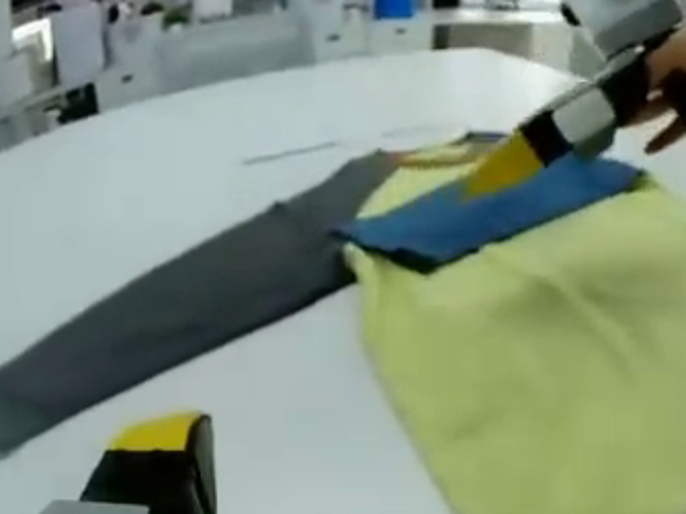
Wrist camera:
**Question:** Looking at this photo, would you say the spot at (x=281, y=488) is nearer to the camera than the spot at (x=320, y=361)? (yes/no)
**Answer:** yes

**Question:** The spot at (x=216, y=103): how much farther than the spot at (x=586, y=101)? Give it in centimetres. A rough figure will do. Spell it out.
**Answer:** sixty centimetres

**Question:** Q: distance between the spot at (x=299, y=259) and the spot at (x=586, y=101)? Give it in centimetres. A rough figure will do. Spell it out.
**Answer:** twenty-two centimetres

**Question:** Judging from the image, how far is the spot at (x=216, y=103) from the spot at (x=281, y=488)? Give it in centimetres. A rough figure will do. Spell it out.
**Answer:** seventy-eight centimetres

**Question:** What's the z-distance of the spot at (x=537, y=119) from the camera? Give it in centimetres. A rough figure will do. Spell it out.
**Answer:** twenty-three centimetres

